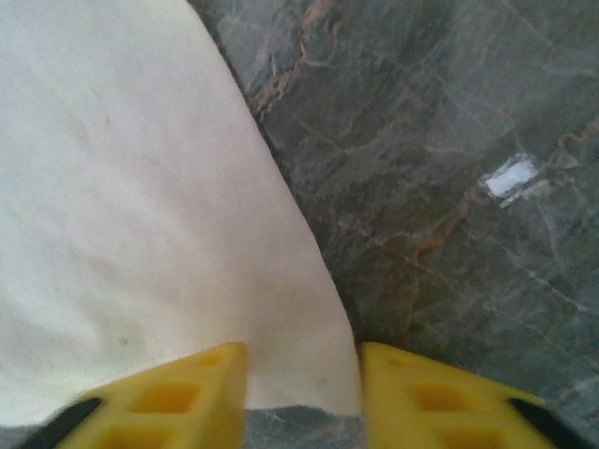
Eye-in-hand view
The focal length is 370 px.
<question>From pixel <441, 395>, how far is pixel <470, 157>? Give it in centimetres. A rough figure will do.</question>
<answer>5 centimetres</answer>
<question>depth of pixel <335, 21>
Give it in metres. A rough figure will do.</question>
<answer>0.07 metres</answer>
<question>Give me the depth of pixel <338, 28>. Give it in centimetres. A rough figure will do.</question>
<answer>7 centimetres</answer>
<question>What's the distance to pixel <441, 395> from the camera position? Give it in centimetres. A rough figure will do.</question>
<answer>7 centimetres</answer>
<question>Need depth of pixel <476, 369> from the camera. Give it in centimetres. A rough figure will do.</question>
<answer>9 centimetres</answer>
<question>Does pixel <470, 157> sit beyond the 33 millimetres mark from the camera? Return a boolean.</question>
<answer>true</answer>
